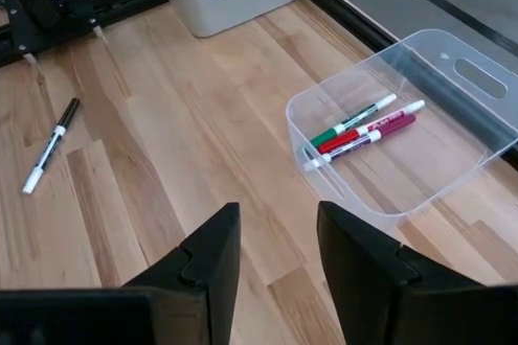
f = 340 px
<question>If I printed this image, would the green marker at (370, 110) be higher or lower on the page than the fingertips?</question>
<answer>Higher.</answer>
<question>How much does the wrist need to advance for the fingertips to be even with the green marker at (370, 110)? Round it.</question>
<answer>11 in.</answer>
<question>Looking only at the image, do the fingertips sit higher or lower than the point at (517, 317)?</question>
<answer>Higher.</answer>
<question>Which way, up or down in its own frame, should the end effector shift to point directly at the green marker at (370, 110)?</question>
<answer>Down.</answer>
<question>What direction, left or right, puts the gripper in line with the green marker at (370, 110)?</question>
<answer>Right.</answer>
